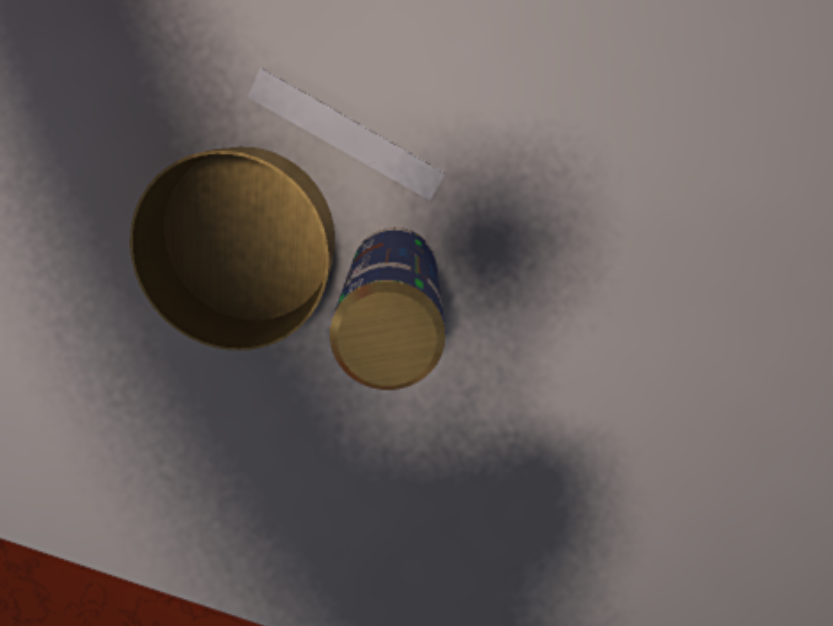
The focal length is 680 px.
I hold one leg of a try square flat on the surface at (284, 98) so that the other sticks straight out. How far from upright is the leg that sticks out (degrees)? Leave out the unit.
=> 0
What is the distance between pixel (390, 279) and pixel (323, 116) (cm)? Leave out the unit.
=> 14.4
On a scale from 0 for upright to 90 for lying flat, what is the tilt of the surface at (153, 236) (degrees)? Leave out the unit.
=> 2
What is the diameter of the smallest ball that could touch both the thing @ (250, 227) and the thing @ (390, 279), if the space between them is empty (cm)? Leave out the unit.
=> 1.1
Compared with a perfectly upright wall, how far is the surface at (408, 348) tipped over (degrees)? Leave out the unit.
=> 90
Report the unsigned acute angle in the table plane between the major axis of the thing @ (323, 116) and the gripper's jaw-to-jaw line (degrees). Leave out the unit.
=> 28
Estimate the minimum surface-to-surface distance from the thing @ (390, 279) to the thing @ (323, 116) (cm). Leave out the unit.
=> 2.1
